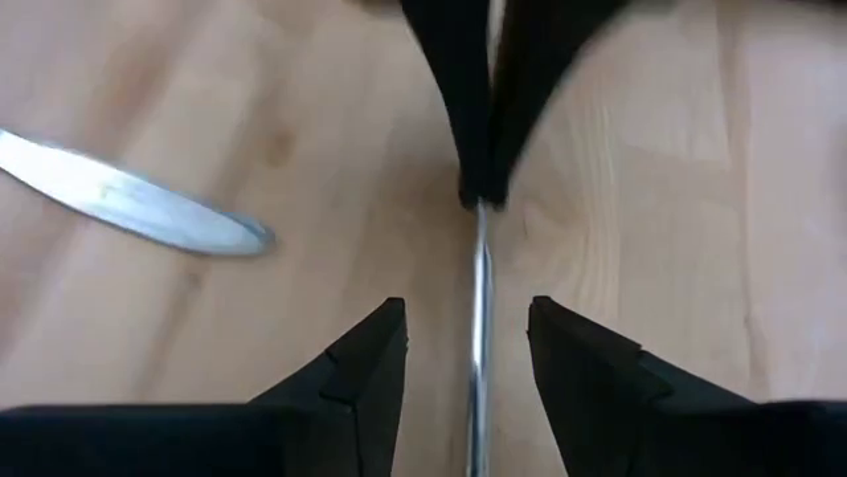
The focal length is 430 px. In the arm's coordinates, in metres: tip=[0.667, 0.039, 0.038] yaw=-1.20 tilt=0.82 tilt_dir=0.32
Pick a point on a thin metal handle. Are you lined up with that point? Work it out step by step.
Thin metal handle: at (483, 284)
Where the gripper would land if it went straight down: (451, 345)
Error right in the picture ≈ 0.011 m
Error up in the picture ≈ 0.021 m
Picture right, in the arm's axes = (cos(yaw), sin(yaw)) = (cos(-1.20), sin(-1.20)) = (0.362, -0.932)
Picture up, in the arm's axes = (-sin(yaw), cos(yaw)) = (0.932, 0.362)
Move = error right × picture right + error up × picture up = 0.011 × (0.362, -0.932) + 0.021 × (0.932, 0.362) = (0.024, -0.003) m
Target = tip + move = (0.667, 0.039) + (0.024, -0.003) = (0.691, 0.036) m
Distance to move = √(0.024² + (-0.003)²) = 0.024 m
Lined up (within 0.02 m)? 0.024 ≥ 0.02, so no
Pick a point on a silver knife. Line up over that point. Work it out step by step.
Silver knife: at (110, 194)
Where the gripper would land if it went straight down: (451, 345)
Error right in the picture ≈ -0.122 m
Error up in the picture ≈ 0.050 m
Picture right, in the arm's axes = (cos(yaw), sin(yaw)) = (cos(-1.20), sin(-1.20)) = (0.362, -0.932)
Picture up, in the arm's axes = (-sin(yaw), cos(yaw)) = (0.932, 0.362)
Move = error right × picture right + error up × picture up = -0.122 × (0.362, -0.932) + 0.050 × (0.932, 0.362) = (0.002, 0.132) m
Target = tip + move = (0.667, 0.039) + (0.002, 0.132) = (0.669, 0.171) m
Distance to move = √(0.002² + 0.132²) = 0.132 m
Already lined up (within 0.02 m)? 0.132 ≥ 0.02, so no
